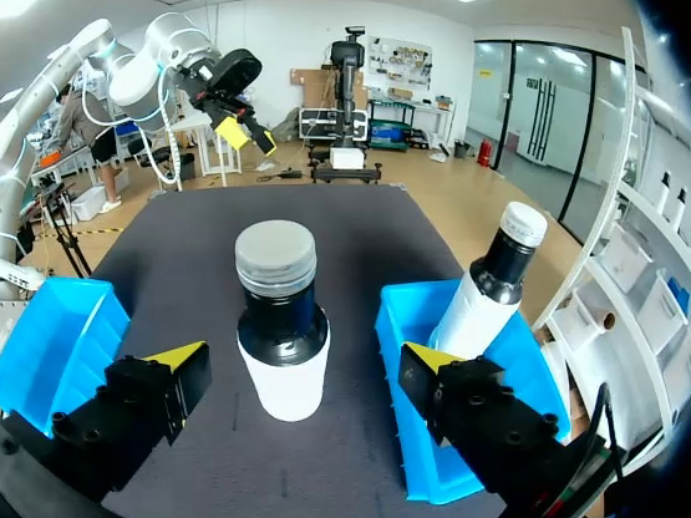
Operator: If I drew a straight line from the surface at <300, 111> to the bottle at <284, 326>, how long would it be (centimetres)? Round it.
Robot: 362 cm
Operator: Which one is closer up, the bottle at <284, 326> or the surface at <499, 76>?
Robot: the bottle at <284, 326>
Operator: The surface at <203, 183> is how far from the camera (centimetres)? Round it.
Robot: 239 cm
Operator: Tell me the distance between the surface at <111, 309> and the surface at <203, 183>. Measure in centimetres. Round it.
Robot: 261 cm
